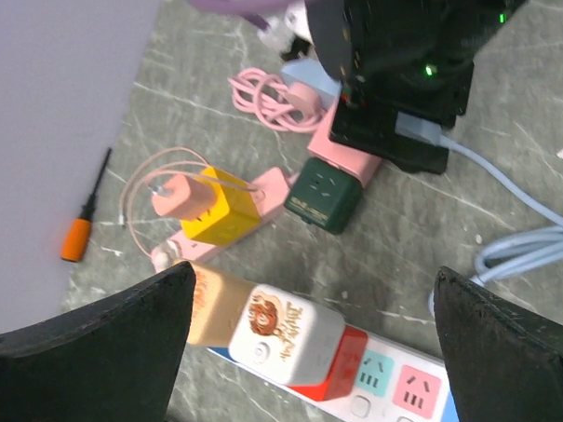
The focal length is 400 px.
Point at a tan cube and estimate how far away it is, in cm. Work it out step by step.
Position in the image: (215, 306)
Endpoints: (195, 345), (223, 272)
Apparent span = √((223 - 195)² + (345 - 272)²) = 78 px
Physical span ≈ 5.8 cm
Depth = focal length · physical span / apparent span = 400 · 5.8 / 78 = 29.7 cm
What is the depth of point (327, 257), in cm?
43.6
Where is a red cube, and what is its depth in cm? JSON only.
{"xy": [346, 364], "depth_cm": 33.0}
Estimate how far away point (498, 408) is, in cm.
9.1
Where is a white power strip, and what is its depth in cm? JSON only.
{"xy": [402, 390], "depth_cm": 34.0}
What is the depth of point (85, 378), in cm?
8.2
